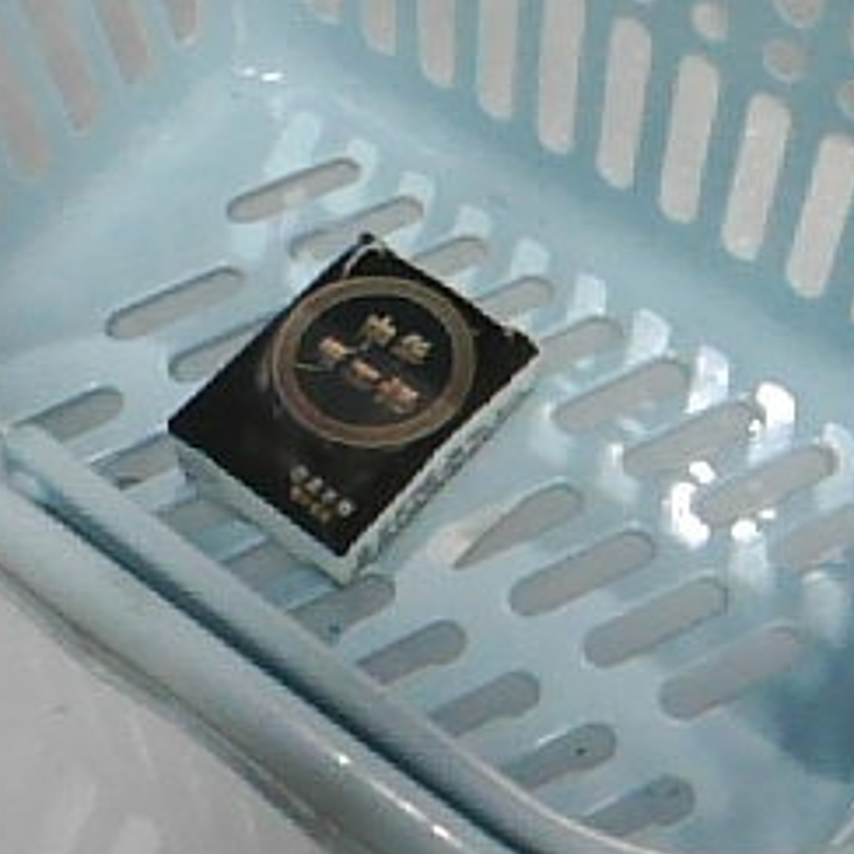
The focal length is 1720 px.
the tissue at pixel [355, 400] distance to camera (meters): 0.411
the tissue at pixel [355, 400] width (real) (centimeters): 7.6
